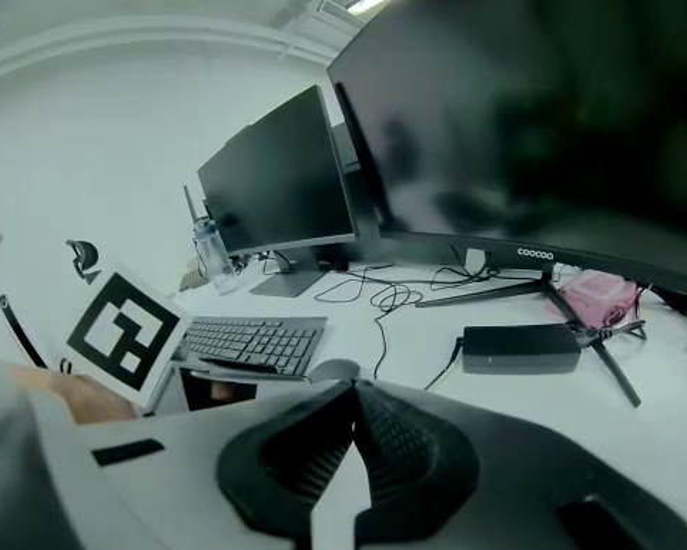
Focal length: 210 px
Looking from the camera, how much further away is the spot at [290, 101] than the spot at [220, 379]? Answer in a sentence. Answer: Measured from the camera, the spot at [290, 101] sits behind the spot at [220, 379] by 23.7 cm.
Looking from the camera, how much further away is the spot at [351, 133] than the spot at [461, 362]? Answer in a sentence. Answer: Measured from the camera, the spot at [351, 133] sits behind the spot at [461, 362] by 15.2 cm.
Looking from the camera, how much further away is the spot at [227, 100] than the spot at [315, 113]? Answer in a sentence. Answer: Measured from the camera, the spot at [227, 100] sits behind the spot at [315, 113] by 135.2 cm.
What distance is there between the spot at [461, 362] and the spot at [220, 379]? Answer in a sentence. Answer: In the real scene, the spot at [461, 362] and the spot at [220, 379] are separated by 24.5 cm, point to point.
